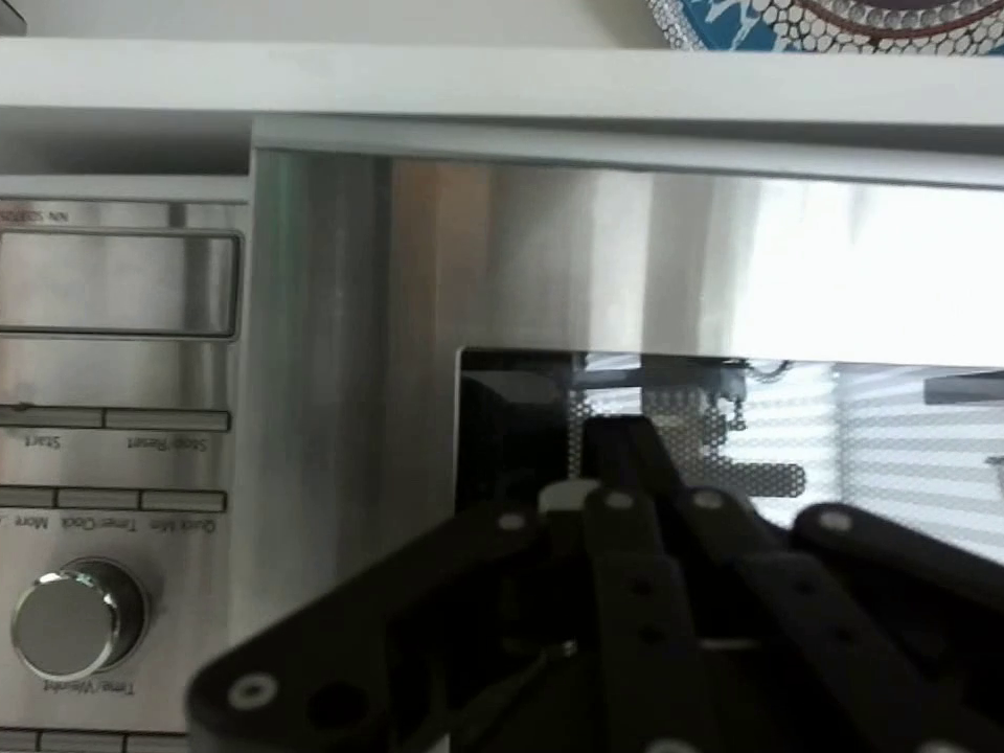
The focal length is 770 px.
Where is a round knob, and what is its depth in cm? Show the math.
Location: (81, 608)
Edges: (56, 571), (101, 670)
Apparent size = √((101 − 56)² + (670 − 571)²) = 109 px
Actual size ≈ 2.7 cm
Depth = focal length × actual size / apparent size = 770 × 2.7 / 109 = 19.1 cm
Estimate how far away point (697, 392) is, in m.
0.201
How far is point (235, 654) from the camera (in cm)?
9.0
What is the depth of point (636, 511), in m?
0.122
